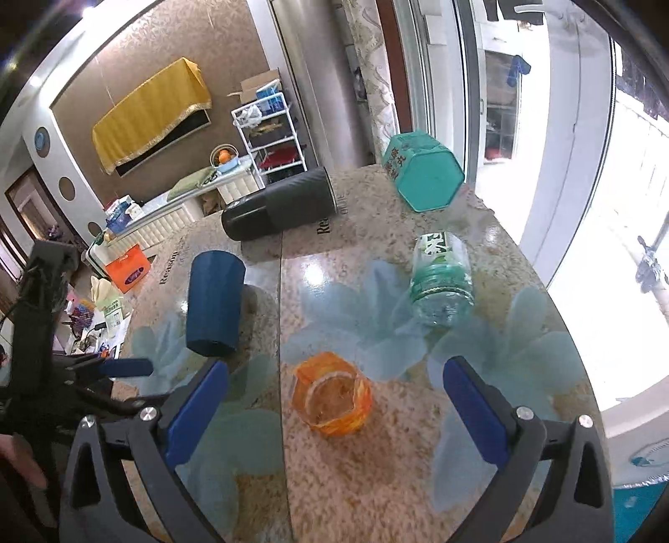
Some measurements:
- What's the depth to the table at (376,460), in meters?
- I'd estimate 0.184 m.
- is the spot at pixel (389,435) nearer to camera compared to the spot at pixel (258,348)
- Yes
- How far is the spot at pixel (193,190) from where the picture was taken, in meters?
- I'd say 1.526 m.
- Is the spot at pixel (303,360) or the spot at pixel (483,175) the nearer one?
- Looks like the spot at pixel (303,360).
- Say the depth of the spot at pixel (238,345). Use meters.
- Approximately 0.288 m.
- Find the depth of the spot at pixel (376,182). Use meters.
- 0.441 m, roughly.
